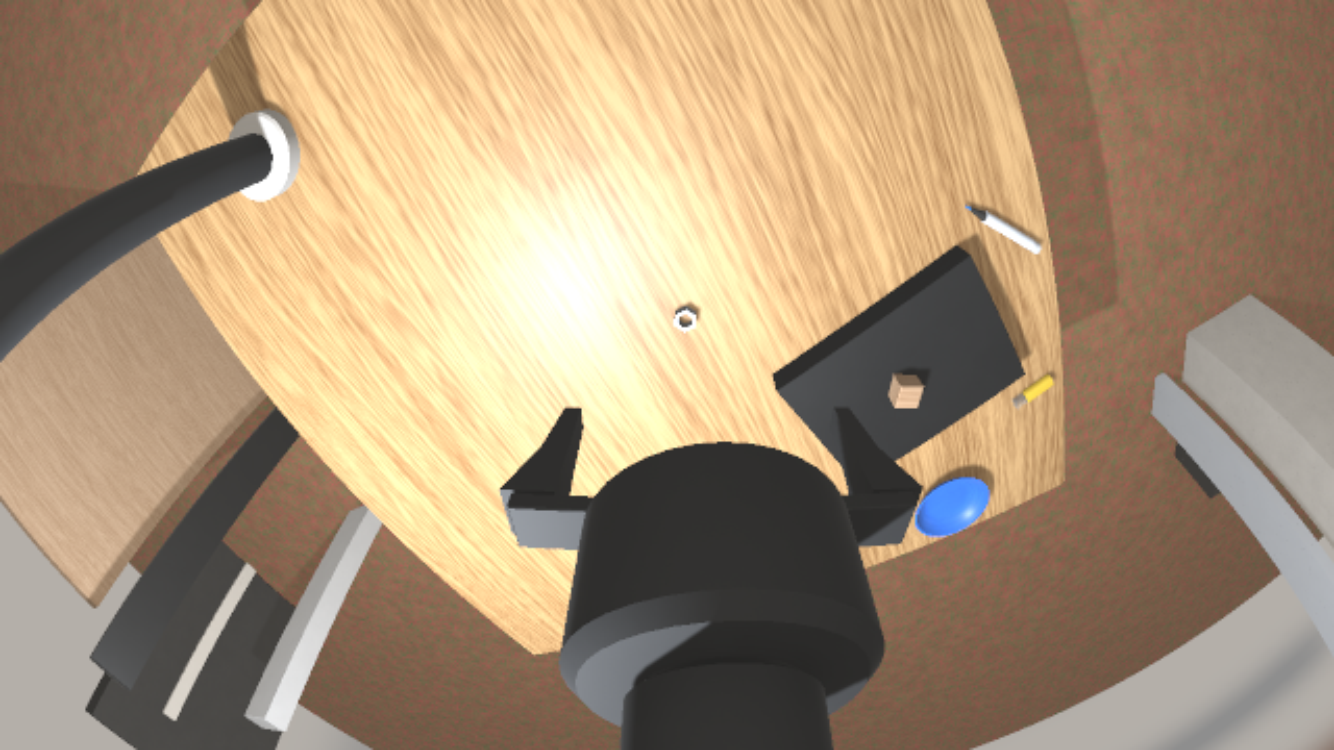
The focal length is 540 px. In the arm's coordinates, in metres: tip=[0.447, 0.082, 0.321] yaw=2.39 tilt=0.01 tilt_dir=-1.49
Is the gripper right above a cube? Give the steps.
Cube: at (905, 390)
Where the gripper would land: (693, 208)
Offset right in the picture ≈ 0.195 m
Offset up in the picture ≈ -0.145 m
Picture right, in the arm's axes = (cos(yaw), sin(yaw)) = (cos(2.39), sin(2.39)) = (-0.731, 0.683)
Picture up, in the arm's axes = (-sin(yaw), cos(yaw)) = (-0.683, -0.731)
Move = offset right × picture right + offset up × picture up = 0.195 × (-0.731, 0.683) + (-0.145) × (-0.683, -0.731) = (-0.044, 0.239) m
Target = tip + move = (0.447, 0.082) + (-0.044, 0.239) = (0.403, 0.321) m
Distance to move = √((-0.044)² + 0.239²) = 0.243 m
Lined up (within 0.02 m)? 0.243 ≥ 0.02, so no
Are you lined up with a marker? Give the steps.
Marker: at (1005, 230)
Where the gripper would land: (693, 208)
Offset right in the picture ≈ 0.289 m
Offset up in the picture ≈ 0.000 m
Picture right, in the arm's axes = (cos(yaw), sin(yaw)) = (cos(2.39), sin(2.39)) = (-0.731, 0.683)
Picture up, in the arm's axes = (-sin(yaw), cos(yaw)) = (-0.683, -0.731)
Move = offset right × picture right + offset up × picture up = 0.289 × (-0.731, 0.683) + 0.000 × (-0.683, -0.731) = (-0.211, 0.197) m
Target = tip + move = (0.447, 0.082) + (-0.211, 0.197) = (0.236, 0.279) m
Distance to move = √((-0.211)² + 0.197²) = 0.289 m
Lined up (within 0.02 m)? 0.289 ≥ 0.02, so no
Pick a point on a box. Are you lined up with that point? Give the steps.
Box: at (907, 338)
Where the gripper would land: (693, 208)
Offset right in the picture ≈ 0.197 m
Offset up in the picture ≈ -0.105 m
Picture right, in the arm's axes = (cos(yaw), sin(yaw)) = (cos(2.39), sin(2.39)) = (-0.731, 0.683)
Picture up, in the arm's axes = (-sin(yaw), cos(yaw)) = (-0.683, -0.731)
Move = offset right × picture right + offset up × picture up = 0.197 × (-0.731, 0.683) + (-0.105) × (-0.683, -0.731) = (-0.072, 0.211) m
Target = tip + move = (0.447, 0.082) + (-0.072, 0.211) = (0.375, 0.293) m
Distance to move = √((-0.072)² + 0.211²) = 0.223 m
Lined up (within 0.02 m)? 0.223 ≥ 0.02, so no
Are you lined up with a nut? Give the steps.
Nut: at (690, 323)
Where the gripper would land: (693, 208)
Offset right in the picture ≈ -0.002 m
Offset up in the picture ≈ -0.105 m
Picture right, in the arm's axes = (cos(yaw), sin(yaw)) = (cos(2.39), sin(2.39)) = (-0.731, 0.683)
Picture up, in the arm's axes = (-sin(yaw), cos(yaw)) = (-0.683, -0.731)
Move = offset right × picture right + offset up × picture up = -0.002 × (-0.731, 0.683) + (-0.105) × (-0.683, -0.731) = (0.073, 0.075) m
Target = tip + move = (0.447, 0.082) + (0.073, 0.075) = (0.520, 0.157) m
Distance to move = √(0.073² + 0.075²) = 0.105 m
Lined up (within 0.02 m)? 0.105 ≥ 0.02, so no
